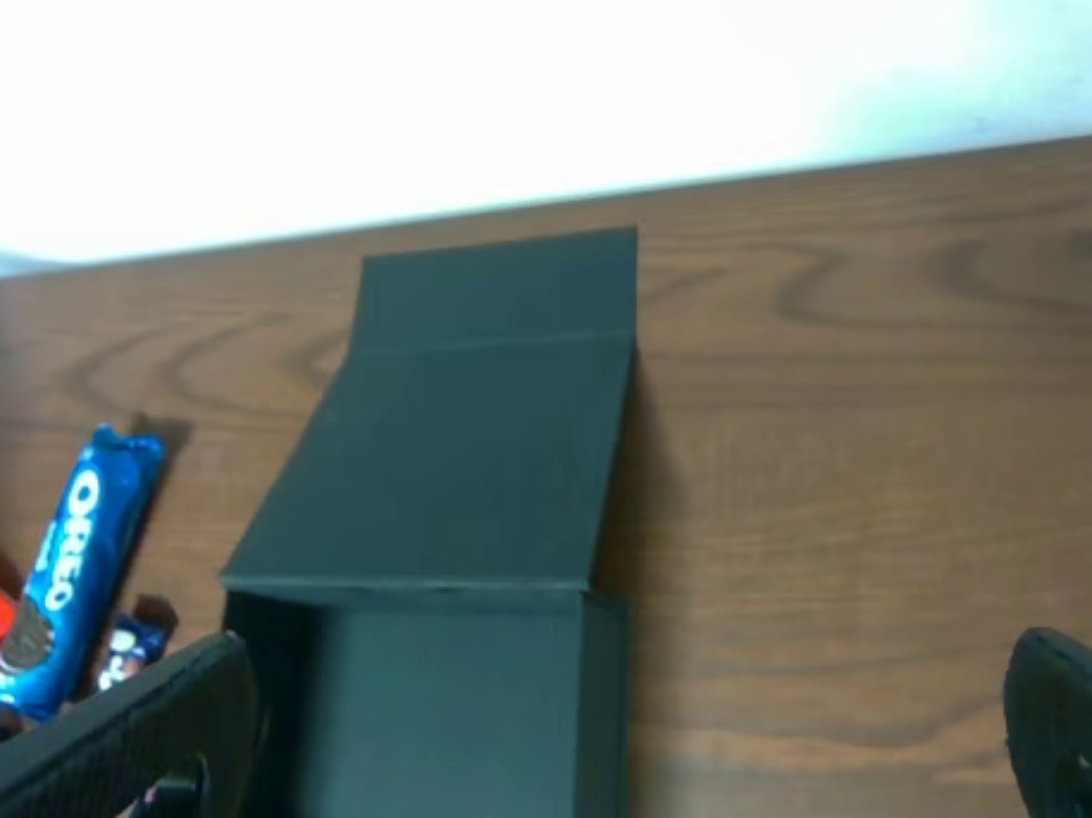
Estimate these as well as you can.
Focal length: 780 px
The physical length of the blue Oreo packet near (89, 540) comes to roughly 17.7 centimeters.
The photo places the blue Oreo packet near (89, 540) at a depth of 48.7 centimeters.
